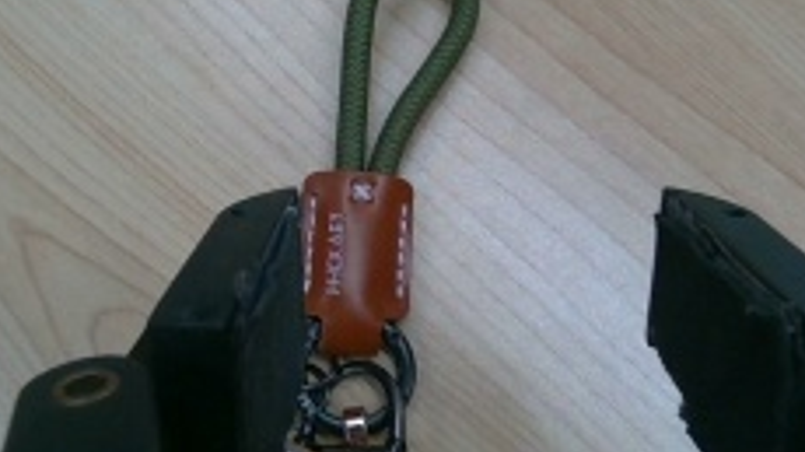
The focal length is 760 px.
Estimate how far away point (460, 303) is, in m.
0.176
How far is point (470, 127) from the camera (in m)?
0.187
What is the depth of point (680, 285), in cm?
9.0
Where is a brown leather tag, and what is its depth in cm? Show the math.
Pixel: (358, 201)
Opposite edges: (358, 173), (358, 355)
Size in the image = 355 - 173 = 182 px
Real size ~ 4.0 cm
Distance from the camera = focal length * real size / size in the image = 760 * 4.0 / 182 = 16.7 cm
